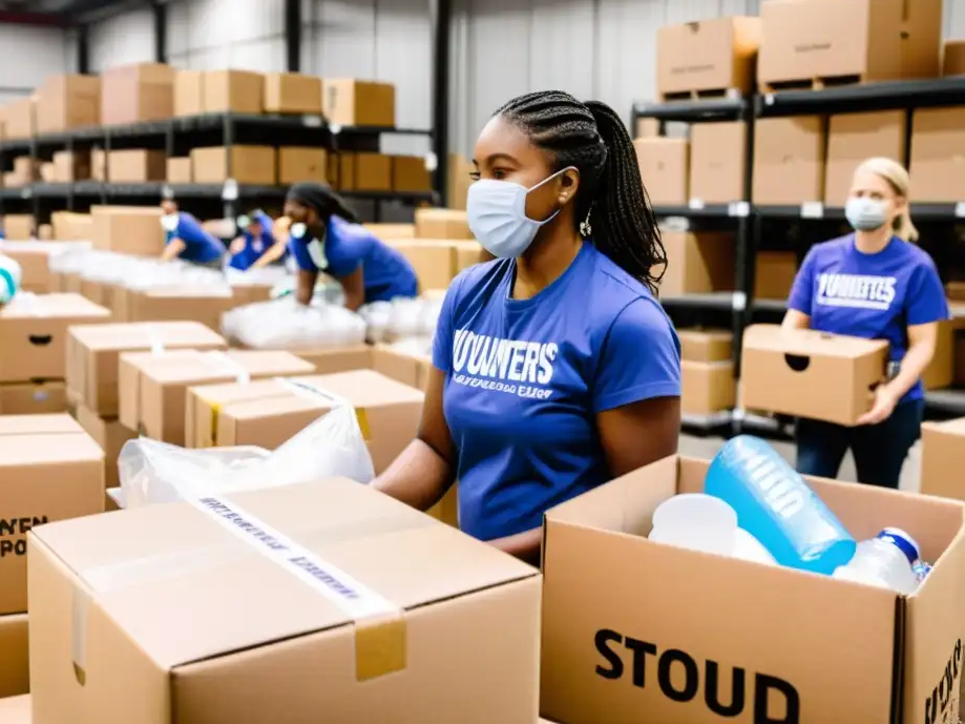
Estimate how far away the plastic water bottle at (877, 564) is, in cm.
115.0
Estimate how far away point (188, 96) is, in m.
8.67
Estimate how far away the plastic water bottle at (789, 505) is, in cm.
126.2
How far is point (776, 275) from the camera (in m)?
6.05
